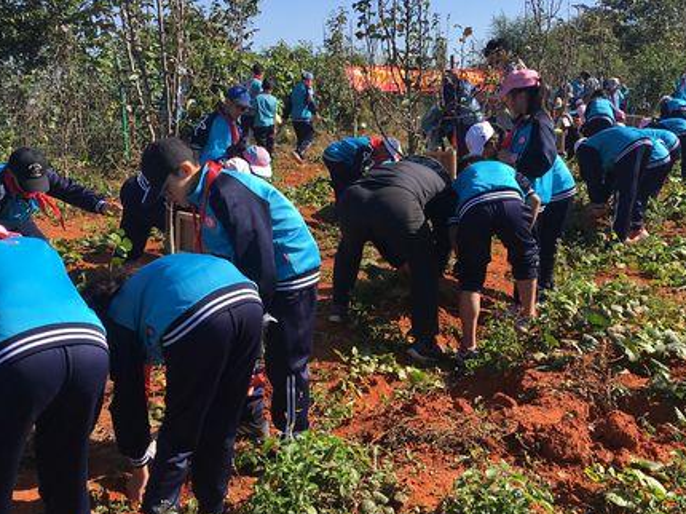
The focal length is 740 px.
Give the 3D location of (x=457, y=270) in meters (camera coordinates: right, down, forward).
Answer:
(0.75, 0.09, 4.82)

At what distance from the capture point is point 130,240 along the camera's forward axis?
6348 mm

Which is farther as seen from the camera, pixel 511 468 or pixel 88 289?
pixel 511 468

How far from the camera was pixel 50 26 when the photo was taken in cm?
1153

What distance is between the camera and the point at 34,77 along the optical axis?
1122 centimetres

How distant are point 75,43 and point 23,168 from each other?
7723mm

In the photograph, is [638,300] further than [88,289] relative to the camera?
Yes

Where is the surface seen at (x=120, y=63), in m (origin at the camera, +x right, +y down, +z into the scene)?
(-3.32, -2.90, 10.93)

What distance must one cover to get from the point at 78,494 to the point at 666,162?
672 centimetres

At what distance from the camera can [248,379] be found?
2.82 m

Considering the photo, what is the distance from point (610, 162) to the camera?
7277 mm

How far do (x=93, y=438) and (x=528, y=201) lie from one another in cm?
328

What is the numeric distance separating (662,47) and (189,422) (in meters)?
23.3

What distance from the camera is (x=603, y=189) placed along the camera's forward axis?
7553 millimetres

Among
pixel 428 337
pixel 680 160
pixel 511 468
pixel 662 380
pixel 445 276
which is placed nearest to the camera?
pixel 511 468

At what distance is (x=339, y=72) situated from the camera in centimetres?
1706

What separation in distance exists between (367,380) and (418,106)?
3653mm

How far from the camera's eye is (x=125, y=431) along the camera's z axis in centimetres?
294

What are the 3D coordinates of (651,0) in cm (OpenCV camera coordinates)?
(1142, -947, 2681)

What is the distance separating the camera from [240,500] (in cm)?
323

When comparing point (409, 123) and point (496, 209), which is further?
point (409, 123)

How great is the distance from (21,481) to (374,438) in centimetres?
170

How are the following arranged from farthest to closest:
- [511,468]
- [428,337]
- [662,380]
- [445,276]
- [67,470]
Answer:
[445,276] → [428,337] → [662,380] → [511,468] → [67,470]
